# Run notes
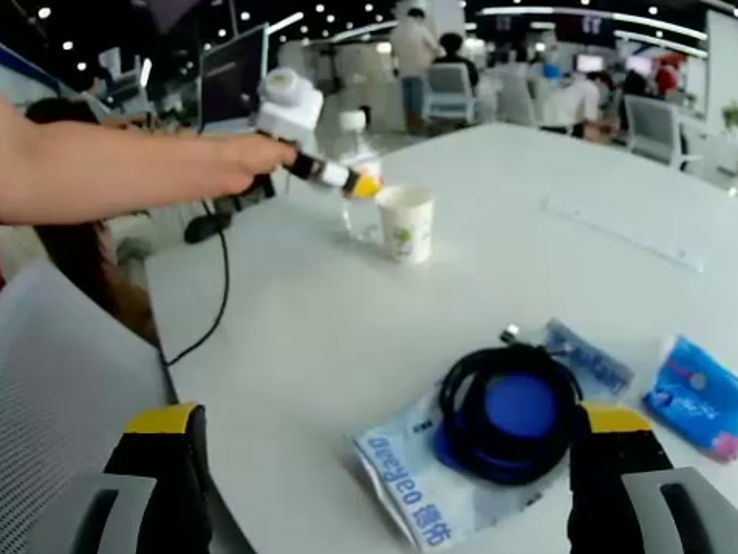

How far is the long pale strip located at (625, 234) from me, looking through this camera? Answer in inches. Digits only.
15.5

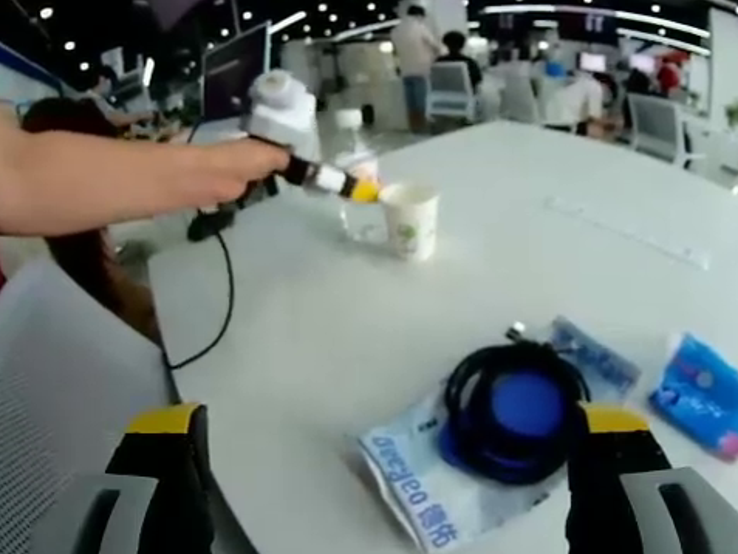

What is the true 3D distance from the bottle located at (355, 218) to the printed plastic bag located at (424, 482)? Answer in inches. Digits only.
16.3

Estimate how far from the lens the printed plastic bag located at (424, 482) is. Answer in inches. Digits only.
7.0

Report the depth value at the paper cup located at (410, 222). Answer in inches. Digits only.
14.5

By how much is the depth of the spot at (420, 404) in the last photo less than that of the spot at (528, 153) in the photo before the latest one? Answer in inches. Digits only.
19.8

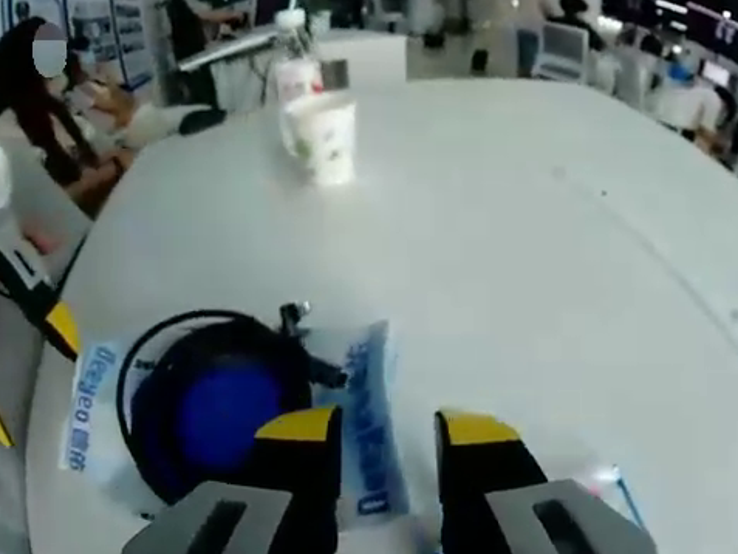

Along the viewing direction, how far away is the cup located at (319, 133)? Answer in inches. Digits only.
10.6

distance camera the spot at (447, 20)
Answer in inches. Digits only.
136.6

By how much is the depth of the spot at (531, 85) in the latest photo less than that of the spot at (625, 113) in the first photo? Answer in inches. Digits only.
37.6

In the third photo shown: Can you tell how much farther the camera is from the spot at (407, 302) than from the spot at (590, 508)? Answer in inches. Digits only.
6.4

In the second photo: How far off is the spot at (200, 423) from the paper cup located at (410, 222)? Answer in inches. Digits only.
12.6

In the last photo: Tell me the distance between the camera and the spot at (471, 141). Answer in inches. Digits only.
15.0

